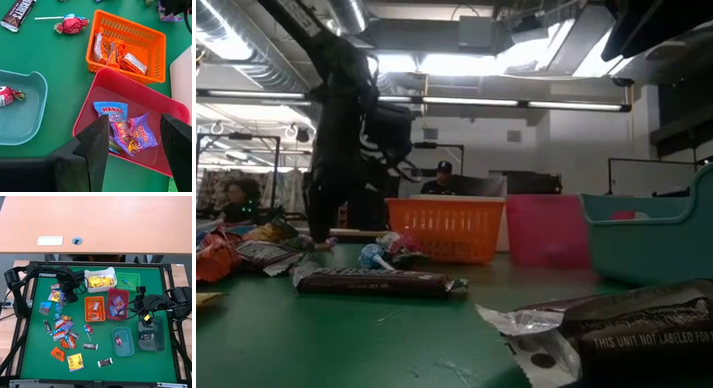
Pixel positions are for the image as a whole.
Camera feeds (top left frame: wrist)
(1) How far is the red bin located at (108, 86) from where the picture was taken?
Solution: Roughly 33cm
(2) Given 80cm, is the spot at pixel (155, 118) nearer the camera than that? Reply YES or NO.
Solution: YES
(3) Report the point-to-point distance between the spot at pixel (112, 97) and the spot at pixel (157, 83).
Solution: Roughly 12cm
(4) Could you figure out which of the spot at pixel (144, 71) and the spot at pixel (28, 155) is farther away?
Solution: The spot at pixel (144, 71)
